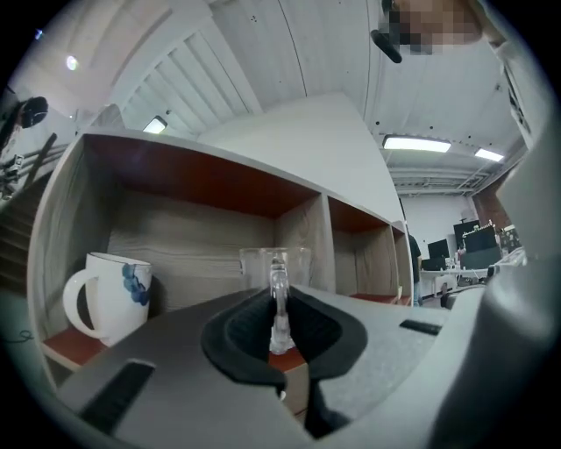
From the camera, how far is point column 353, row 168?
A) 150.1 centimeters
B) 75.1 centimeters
B
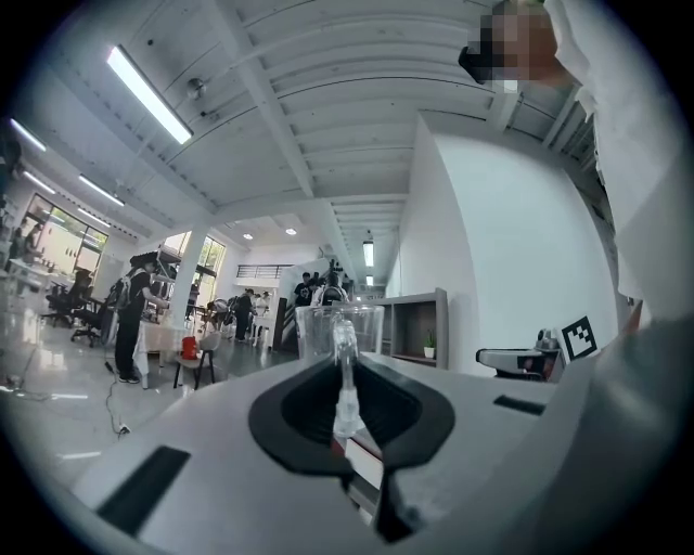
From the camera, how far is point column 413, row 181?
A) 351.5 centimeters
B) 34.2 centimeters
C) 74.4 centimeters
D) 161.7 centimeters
D
